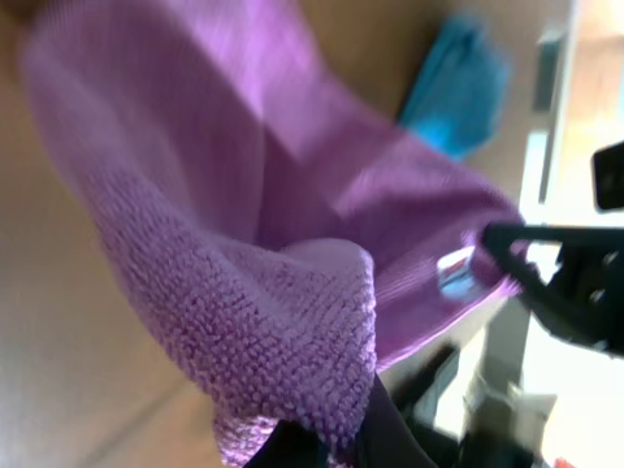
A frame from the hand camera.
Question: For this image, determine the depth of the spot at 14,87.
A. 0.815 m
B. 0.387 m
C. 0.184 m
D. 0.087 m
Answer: C

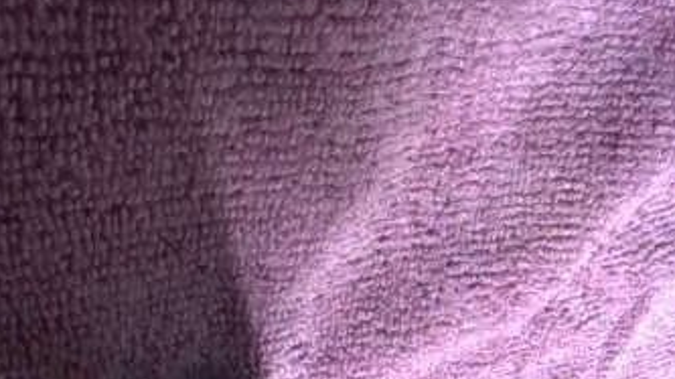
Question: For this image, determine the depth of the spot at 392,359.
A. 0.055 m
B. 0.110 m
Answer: B

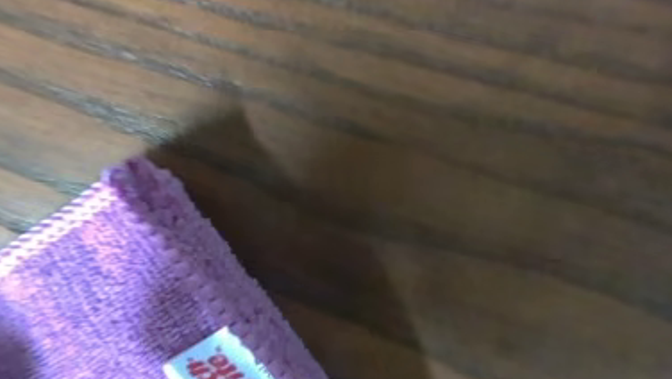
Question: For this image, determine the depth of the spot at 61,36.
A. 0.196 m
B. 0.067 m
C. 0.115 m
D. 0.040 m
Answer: C

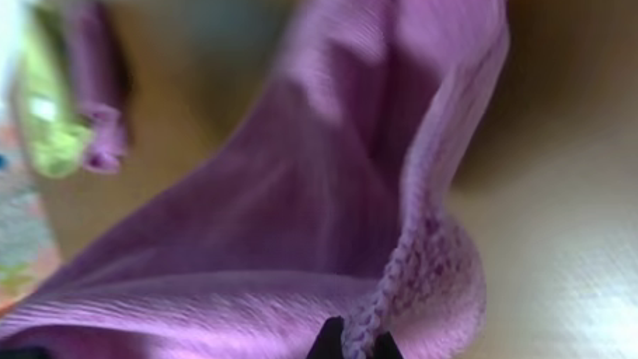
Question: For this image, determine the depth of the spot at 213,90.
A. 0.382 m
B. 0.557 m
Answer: A

